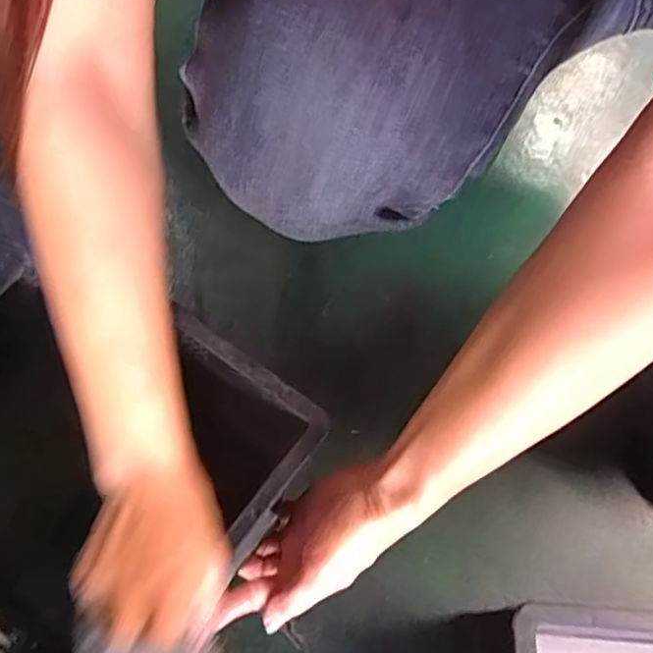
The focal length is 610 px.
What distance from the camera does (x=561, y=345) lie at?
0.29 meters

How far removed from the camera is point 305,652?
1.400ft

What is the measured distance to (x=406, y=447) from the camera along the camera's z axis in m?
0.34

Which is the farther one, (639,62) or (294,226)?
(639,62)

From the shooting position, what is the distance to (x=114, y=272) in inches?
11.88

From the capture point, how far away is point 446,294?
1.912 feet

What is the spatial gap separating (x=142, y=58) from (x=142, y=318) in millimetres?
124

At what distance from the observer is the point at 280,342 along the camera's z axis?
536mm

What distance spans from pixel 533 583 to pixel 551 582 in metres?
0.01

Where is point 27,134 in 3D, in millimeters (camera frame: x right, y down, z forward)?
(-133, -84, 264)

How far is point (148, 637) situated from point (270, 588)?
0.339 feet

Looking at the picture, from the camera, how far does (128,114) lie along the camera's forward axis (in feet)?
0.98

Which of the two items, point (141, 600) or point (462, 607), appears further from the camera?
point (462, 607)

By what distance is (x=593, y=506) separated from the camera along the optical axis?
497 mm

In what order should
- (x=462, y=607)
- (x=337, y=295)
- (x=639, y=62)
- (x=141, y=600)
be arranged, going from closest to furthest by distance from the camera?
(x=141, y=600) → (x=462, y=607) → (x=337, y=295) → (x=639, y=62)

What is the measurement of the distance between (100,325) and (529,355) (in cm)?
20.9

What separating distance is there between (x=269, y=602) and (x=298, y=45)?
298 millimetres

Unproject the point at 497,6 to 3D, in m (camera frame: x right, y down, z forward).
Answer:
(0.063, -0.122, 0.269)

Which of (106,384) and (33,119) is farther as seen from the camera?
(106,384)

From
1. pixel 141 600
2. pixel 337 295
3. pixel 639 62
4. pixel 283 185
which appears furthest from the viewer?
pixel 639 62

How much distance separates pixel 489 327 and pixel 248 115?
15.6cm

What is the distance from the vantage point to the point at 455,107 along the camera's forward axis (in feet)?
0.84

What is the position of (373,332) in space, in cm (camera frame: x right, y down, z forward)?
(3.8, 0.8, 56.2)
